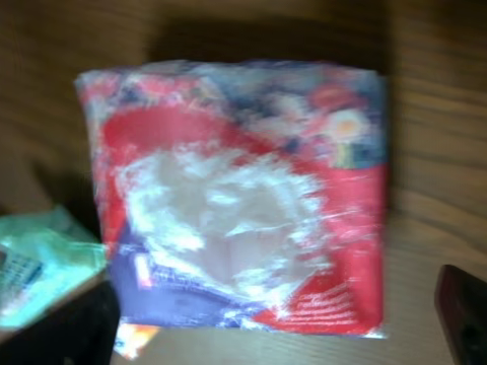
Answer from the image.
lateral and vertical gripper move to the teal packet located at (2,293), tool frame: Left: 17.0 cm / down: 8.0 cm
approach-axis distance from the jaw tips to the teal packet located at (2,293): 8.6 cm
